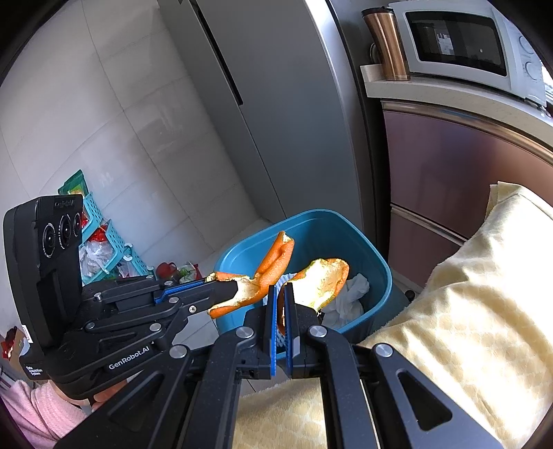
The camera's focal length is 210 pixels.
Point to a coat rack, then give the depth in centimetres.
Can't see any coat rack.
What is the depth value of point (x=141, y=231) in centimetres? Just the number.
110.6
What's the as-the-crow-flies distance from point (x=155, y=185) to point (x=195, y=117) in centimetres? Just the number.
45.0
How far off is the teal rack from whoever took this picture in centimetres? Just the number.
80.1
